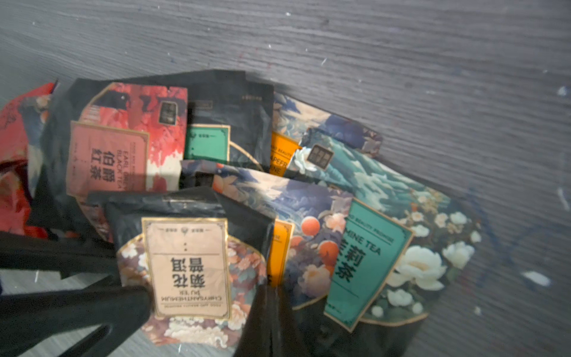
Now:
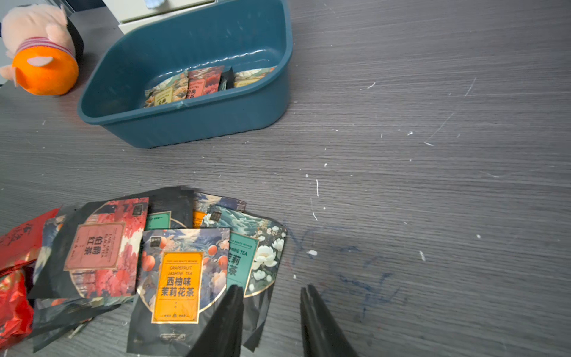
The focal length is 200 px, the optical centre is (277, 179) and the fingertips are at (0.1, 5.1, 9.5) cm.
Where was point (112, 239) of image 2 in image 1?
[131, 162]
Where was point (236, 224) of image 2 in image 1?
[364, 185]
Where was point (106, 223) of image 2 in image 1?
[116, 130]
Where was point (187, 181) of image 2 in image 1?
[255, 63]
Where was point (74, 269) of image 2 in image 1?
[82, 197]
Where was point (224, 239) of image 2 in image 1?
[336, 210]
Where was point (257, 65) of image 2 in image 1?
out of view
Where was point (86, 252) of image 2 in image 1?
[93, 174]
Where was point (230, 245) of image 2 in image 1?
[347, 225]
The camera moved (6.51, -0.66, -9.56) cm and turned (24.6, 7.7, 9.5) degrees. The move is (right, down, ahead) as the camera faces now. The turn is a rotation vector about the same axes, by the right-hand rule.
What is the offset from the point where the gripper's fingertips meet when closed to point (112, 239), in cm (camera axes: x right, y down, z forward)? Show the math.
Match in image 1: (131, 162)
Lens distortion: small, but non-square pixels can throw off triangulation
Depth by eye ≈ 17.1 cm
Right of the camera ≈ -14.1 cm
Down from the camera ≈ 4.8 cm
From the fingertips = (right, down, depth) − fingertips = (-14.1, 4.8, 17.1) − (0.1, 5.1, 9.5) = (-14.2, -0.3, 7.6) cm
Between the fingers? no
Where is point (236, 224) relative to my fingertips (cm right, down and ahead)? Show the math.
Match in image 1: (364, 185)
Lens distortion: small
With the camera's turn undone = (364, 185) rotated by (-24.6, -7.7, -9.5) degrees = (347, 261)
Parallax in x = 347 − 236 = 111 px
Pixels from centre = 347 − 277 = 70 px
Depth = (focal length × move right − pixels from centre × move ahead) / parallax = (200 × 6.51 − 70 × (-9.56)) / 111 = (1302 − (-669.2)) / 111 = 1971.2 / 111 = 17.8 cm
Right of the camera ≈ -3.6 cm
Down from the camera ≈ 3.7 cm
From the fingertips = (right, down, depth) − fingertips = (-3.6, 3.7, 17.8) − (0.1, 5.1, 9.5) = (-3.7, -1.4, 8.3) cm
Between the fingers? no
